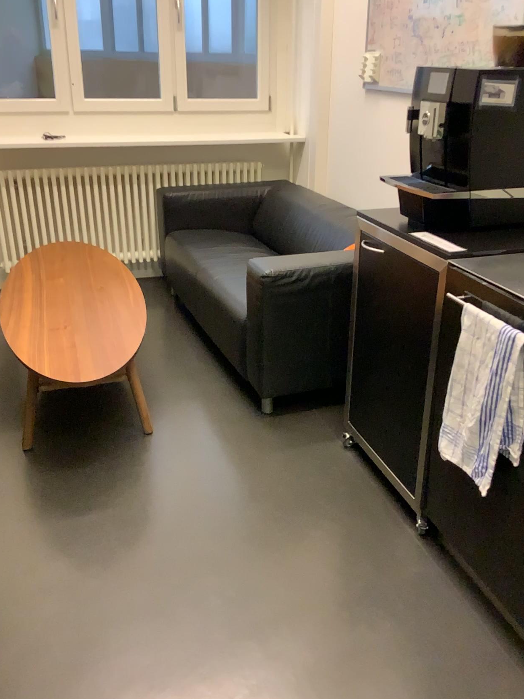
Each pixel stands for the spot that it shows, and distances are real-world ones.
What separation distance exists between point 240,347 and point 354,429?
62 cm

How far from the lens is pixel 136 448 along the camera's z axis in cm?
253

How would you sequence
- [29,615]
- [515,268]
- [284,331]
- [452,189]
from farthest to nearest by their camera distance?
[284,331] → [452,189] → [29,615] → [515,268]

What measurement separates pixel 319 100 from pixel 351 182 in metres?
0.63

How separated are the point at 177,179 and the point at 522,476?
3212 millimetres

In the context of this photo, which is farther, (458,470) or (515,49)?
(515,49)

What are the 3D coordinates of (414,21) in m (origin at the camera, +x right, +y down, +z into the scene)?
(0.65, -1.39, 2.78)

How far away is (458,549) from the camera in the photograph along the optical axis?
1.88m

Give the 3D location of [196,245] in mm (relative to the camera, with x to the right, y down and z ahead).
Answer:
(-368, -581, 3739)

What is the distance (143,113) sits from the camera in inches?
164

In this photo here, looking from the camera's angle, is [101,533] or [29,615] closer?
[29,615]

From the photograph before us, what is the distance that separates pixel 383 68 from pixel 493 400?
6.85ft

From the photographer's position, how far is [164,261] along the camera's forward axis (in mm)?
3938

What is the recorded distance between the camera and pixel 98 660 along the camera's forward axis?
1660mm

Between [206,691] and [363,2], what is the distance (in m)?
3.03

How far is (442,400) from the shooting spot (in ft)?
5.68

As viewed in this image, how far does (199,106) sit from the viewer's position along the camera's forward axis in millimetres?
4337

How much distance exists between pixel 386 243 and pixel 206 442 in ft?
3.47

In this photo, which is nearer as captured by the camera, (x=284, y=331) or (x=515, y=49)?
(x=515, y=49)

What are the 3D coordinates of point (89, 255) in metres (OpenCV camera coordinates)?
(-0.89, -0.49, 3.46)

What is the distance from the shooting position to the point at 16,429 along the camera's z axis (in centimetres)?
265

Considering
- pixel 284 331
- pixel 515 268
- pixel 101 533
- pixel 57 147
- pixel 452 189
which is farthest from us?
pixel 57 147

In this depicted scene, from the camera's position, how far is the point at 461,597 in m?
1.85
